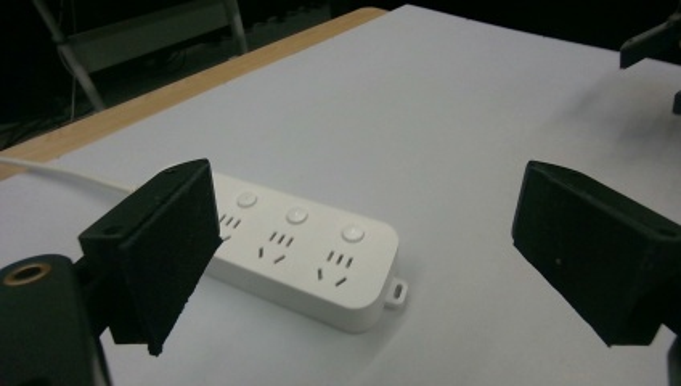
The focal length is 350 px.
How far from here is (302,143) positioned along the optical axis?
359mm

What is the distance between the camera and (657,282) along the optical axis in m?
0.064

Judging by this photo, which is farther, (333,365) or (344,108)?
(344,108)

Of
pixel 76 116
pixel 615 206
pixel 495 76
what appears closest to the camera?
pixel 615 206

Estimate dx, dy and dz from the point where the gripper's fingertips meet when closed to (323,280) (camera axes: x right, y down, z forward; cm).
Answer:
(-1.5, 5.7, 10.2)

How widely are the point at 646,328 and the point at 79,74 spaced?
1.883 m

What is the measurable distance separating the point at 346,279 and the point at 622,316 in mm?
154

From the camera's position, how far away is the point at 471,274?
244mm

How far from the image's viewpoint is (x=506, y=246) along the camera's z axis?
10.23 inches

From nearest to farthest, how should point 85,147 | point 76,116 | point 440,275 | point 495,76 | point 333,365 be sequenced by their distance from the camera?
1. point 333,365
2. point 440,275
3. point 85,147
4. point 495,76
5. point 76,116

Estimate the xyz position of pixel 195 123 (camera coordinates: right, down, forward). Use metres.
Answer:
(-0.164, -0.079, 0.393)

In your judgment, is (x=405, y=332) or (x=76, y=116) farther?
(x=76, y=116)

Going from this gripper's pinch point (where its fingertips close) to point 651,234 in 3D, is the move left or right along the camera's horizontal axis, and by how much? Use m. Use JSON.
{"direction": "right", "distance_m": 0.051}

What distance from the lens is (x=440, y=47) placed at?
0.519 m

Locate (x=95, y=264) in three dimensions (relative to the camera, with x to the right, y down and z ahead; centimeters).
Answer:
(-4.5, 1.3, 6.3)

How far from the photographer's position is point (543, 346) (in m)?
0.207

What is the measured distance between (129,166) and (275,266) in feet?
0.727

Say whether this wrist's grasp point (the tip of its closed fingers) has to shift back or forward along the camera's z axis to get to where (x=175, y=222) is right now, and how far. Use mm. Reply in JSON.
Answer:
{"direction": "back", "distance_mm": 31}

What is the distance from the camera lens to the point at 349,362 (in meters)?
0.205

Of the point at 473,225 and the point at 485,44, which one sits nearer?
the point at 473,225

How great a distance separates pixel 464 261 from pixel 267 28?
9.315 feet

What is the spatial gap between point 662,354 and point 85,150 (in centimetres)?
50.3

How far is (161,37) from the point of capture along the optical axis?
1.632 m

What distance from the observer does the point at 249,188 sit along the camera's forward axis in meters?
0.267

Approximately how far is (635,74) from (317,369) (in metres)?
0.518

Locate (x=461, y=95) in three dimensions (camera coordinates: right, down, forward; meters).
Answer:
(0.145, -0.117, 0.418)

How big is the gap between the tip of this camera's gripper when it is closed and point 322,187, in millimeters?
205
